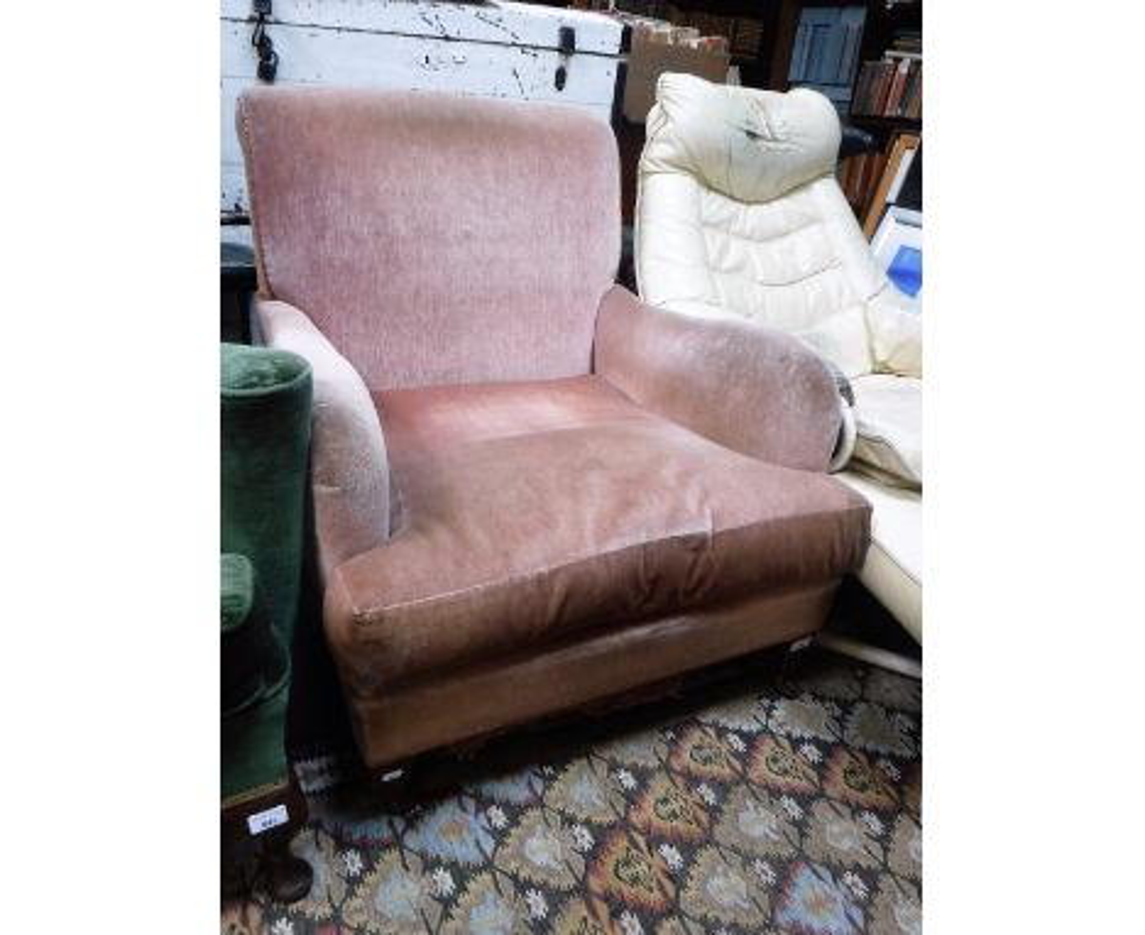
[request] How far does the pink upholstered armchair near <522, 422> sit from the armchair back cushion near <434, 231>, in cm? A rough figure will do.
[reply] Looks like 33 centimeters.
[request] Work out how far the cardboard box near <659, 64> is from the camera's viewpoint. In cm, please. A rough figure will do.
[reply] About 218 centimeters from the camera.
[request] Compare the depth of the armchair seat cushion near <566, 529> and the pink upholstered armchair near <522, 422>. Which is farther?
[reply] I'd go with the pink upholstered armchair.
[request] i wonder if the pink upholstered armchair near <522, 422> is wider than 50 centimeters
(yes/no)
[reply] Yes.
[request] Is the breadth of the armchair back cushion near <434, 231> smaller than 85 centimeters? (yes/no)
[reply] Yes.
